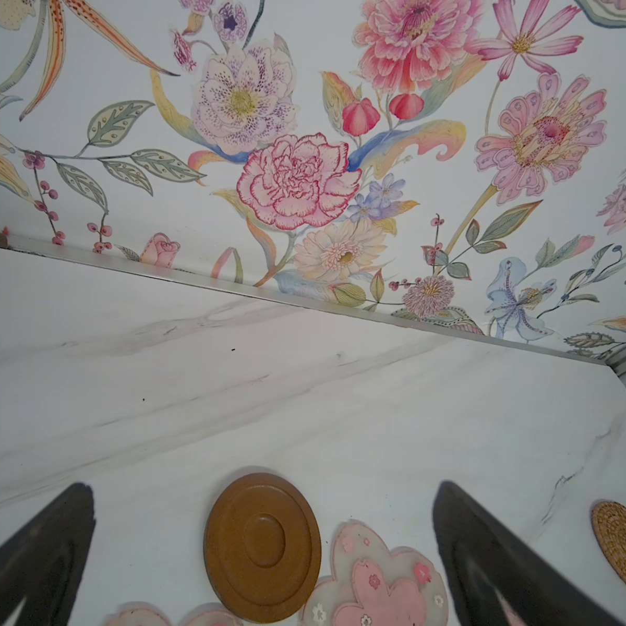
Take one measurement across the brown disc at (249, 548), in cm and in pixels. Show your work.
Real span ~ 10.9 cm
Edges: (204, 548), (321, 548)
Span in the image = 321 - 204 = 117 px
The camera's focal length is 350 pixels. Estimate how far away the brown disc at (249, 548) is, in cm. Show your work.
Depth = focal length * real span / span in the image = 350 * 10.9 / 117 = 32.6 cm
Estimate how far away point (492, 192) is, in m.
0.49
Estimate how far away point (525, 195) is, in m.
0.49
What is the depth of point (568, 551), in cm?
40.8
